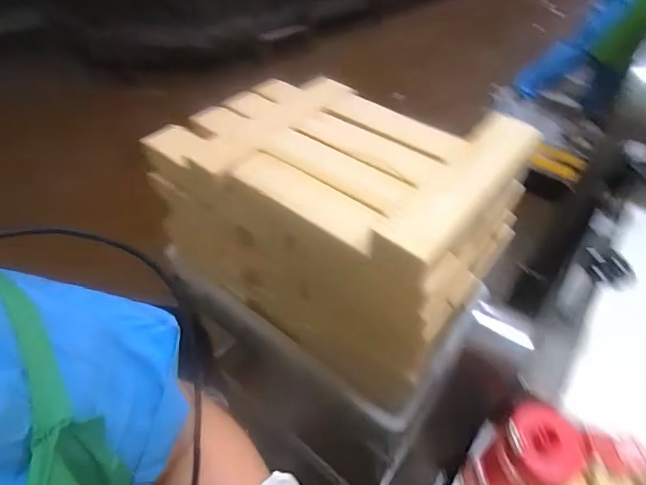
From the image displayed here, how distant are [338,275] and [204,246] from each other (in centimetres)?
36.5

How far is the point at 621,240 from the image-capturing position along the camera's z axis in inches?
28.74

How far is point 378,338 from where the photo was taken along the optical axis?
2.083 ft

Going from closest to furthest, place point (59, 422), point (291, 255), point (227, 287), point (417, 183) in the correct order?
point (59, 422), point (417, 183), point (291, 255), point (227, 287)

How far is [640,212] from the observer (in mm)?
762

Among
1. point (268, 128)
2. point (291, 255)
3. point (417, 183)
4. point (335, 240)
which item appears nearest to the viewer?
point (335, 240)

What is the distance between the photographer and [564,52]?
82.54 inches

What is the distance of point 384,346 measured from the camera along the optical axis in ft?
2.092

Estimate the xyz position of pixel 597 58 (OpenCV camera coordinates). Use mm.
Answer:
(1473, -990, 2057)

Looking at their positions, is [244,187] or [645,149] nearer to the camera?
[244,187]

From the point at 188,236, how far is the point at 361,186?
1.402 ft

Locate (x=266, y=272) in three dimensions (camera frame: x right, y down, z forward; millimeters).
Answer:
(-103, 52, 761)

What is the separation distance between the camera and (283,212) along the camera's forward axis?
589 mm

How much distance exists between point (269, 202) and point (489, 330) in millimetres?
356

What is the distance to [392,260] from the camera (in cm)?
47.0

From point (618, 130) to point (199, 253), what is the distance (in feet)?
2.866

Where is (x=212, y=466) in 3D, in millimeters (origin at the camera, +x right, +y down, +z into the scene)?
(-93, 188, 363)

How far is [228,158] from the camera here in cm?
65.9

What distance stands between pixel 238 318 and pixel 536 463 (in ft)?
2.230

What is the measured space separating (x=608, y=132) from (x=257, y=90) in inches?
28.91

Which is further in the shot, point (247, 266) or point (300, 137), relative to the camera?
point (247, 266)

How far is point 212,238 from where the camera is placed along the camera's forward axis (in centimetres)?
79.9

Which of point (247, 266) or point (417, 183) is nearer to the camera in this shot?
point (417, 183)
